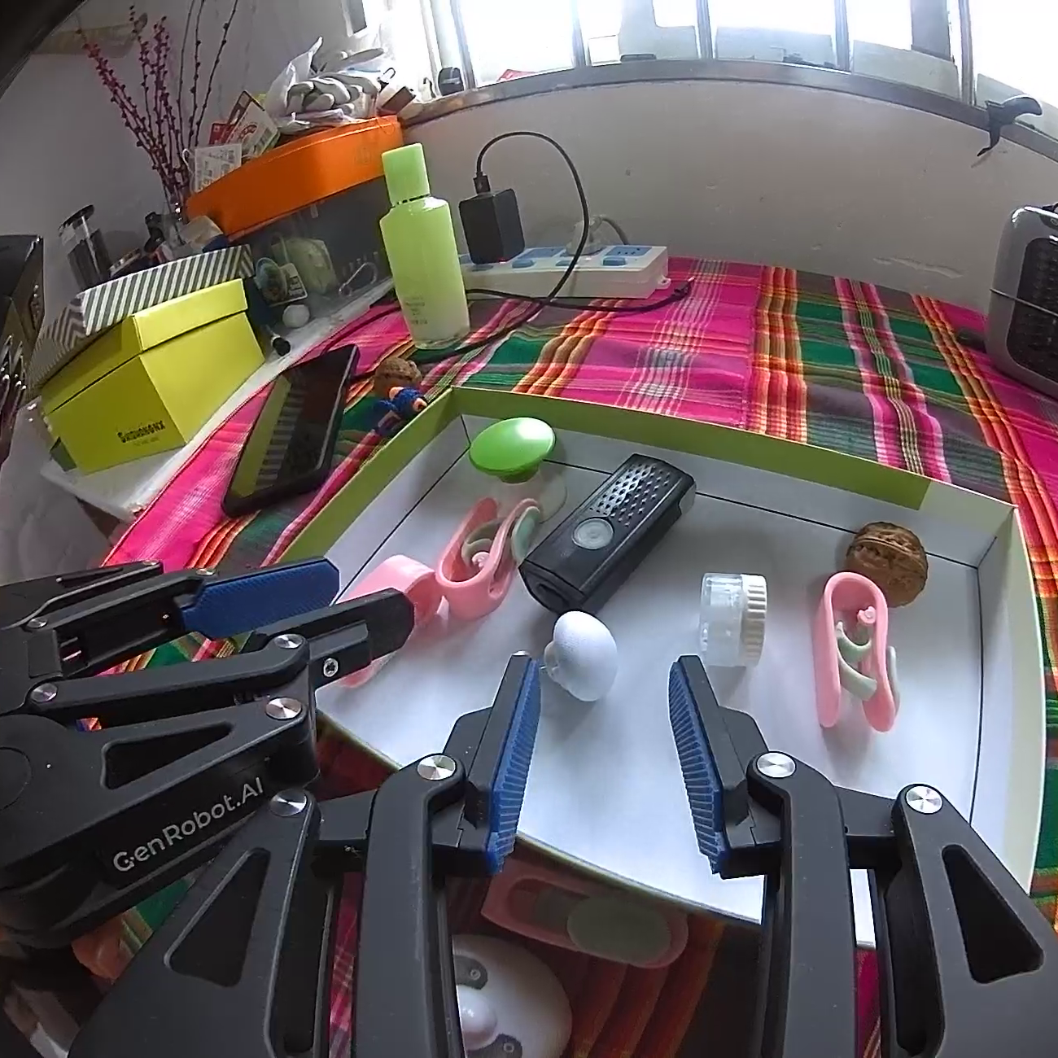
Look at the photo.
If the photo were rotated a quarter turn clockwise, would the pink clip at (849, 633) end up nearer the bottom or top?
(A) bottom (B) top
(A) bottom
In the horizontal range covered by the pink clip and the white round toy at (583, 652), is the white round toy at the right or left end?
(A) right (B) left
(B) left
